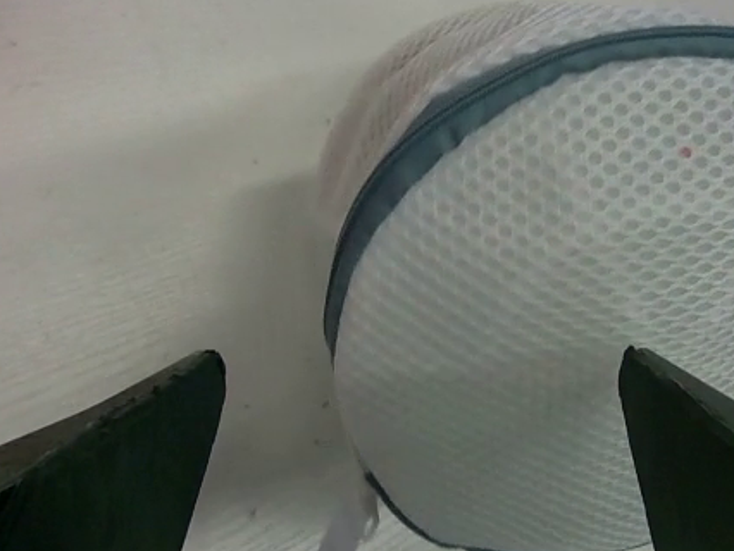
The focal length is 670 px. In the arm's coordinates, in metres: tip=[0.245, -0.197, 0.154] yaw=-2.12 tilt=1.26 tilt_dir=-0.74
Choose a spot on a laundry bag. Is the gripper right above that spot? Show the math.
Laundry bag: pixel (562, 186)
Where the gripper would land: (401, 366)
Gap right in the image ≈ 0.017 m
Gap up in the image ≈ 0.034 m
Image right, in the arm's axes = (cos(yaw), sin(yaw)) = (cos(-2.12), sin(-2.12)) = (-0.522, -0.853)
Image up, in the arm's axes = (-sin(yaw), cos(yaw)) = (0.853, -0.522)
Move = gap right * image right + gap up * image up = 0.017 * (-0.522, -0.853) + 0.034 * (0.853, -0.522) = (0.020, -0.032) m
Target = tip + move = (0.245, -0.197) + (0.020, -0.032) = (0.265, -0.229) m
Length of the move = sqrt(0.020^2 + (-0.032)^2) = 0.038 m
Lined up (within 0.02 m)? 0.038 >= 0.02, so no
